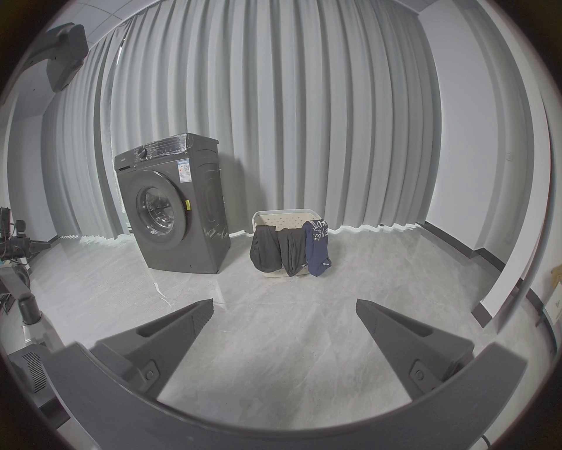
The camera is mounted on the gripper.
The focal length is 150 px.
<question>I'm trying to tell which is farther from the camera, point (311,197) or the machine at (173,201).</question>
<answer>Point (311,197)</answer>
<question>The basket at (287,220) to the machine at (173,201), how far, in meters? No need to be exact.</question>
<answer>0.69 meters</answer>
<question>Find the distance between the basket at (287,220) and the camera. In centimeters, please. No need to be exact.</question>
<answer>102 centimeters</answer>
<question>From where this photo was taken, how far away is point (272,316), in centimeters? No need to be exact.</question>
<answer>66 centimeters</answer>
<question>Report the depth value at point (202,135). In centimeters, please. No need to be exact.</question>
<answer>106 centimeters</answer>
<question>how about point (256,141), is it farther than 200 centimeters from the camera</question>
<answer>Nope</answer>
